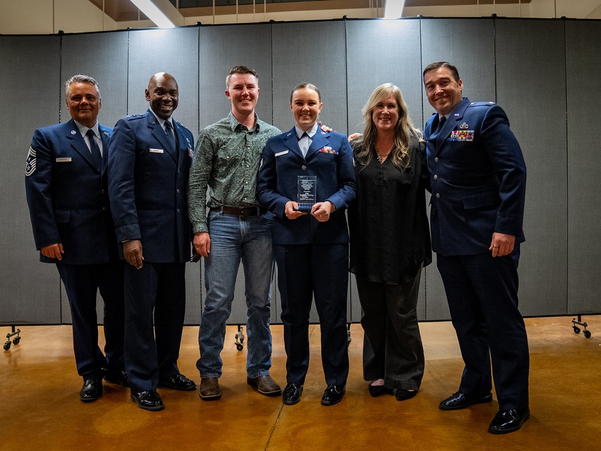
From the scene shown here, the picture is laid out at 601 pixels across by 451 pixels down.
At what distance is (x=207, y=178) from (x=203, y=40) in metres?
2.16

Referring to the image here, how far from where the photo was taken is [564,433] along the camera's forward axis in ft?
7.28

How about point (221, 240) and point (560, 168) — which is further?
point (560, 168)

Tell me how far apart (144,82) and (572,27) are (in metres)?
3.91

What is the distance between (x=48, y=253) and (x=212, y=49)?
2485mm

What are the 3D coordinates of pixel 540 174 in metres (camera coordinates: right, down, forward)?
(2.14, -0.46, 4.26)

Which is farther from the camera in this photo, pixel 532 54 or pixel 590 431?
pixel 532 54

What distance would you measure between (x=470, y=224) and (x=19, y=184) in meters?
3.97

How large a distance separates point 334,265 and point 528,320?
3.21 meters

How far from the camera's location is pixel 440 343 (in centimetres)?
400

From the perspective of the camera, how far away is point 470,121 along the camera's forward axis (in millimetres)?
2409

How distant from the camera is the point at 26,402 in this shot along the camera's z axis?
2.74 meters

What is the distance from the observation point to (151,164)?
266 centimetres

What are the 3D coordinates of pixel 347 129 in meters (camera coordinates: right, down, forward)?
(0.42, -0.87, 4.32)

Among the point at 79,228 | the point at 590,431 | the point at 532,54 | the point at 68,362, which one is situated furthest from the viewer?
the point at 532,54

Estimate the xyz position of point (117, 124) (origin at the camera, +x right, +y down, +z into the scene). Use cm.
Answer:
(-104, -57, 268)

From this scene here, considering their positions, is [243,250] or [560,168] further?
[560,168]

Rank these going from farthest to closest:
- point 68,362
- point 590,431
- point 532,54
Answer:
point 532,54 > point 68,362 > point 590,431

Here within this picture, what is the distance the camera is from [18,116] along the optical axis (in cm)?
437

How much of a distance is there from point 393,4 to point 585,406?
328cm

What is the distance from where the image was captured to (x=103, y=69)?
14.5 feet

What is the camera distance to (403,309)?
264 cm

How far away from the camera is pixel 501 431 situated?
2.22 metres
